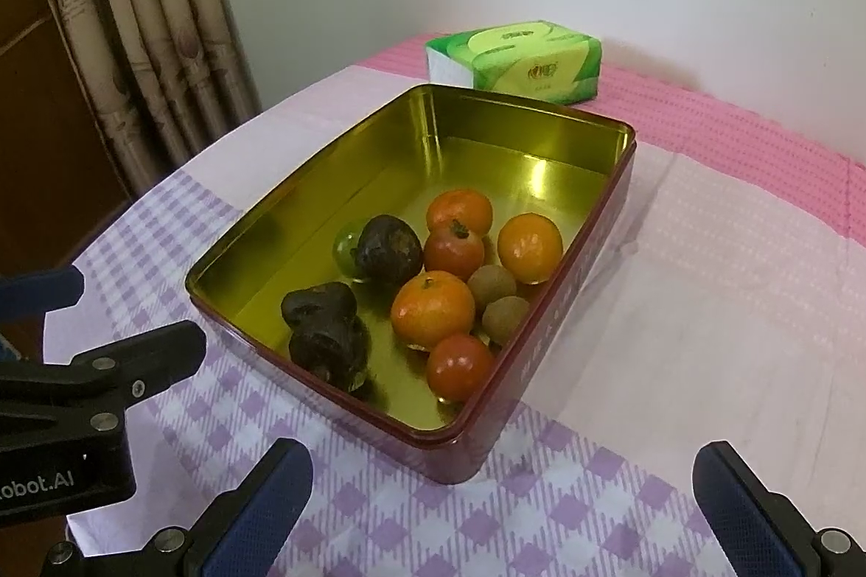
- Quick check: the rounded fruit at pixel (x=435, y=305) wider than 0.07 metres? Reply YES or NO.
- NO
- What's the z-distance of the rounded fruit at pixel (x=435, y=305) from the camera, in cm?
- 20.5 centimetres
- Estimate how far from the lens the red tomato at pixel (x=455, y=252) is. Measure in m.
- 0.230 metres
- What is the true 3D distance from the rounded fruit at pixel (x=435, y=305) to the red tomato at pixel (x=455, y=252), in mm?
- 38 millimetres
